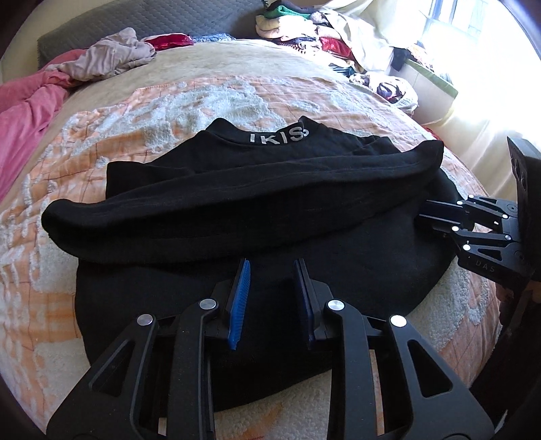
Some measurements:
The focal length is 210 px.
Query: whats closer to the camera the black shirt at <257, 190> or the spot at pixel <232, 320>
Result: The spot at pixel <232, 320>.
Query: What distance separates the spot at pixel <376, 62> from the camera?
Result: 1.250 metres.
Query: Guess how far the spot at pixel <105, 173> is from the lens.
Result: 0.191 metres.
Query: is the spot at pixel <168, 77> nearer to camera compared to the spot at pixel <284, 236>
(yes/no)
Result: No.
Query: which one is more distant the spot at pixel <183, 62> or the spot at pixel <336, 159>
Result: The spot at pixel <183, 62>.
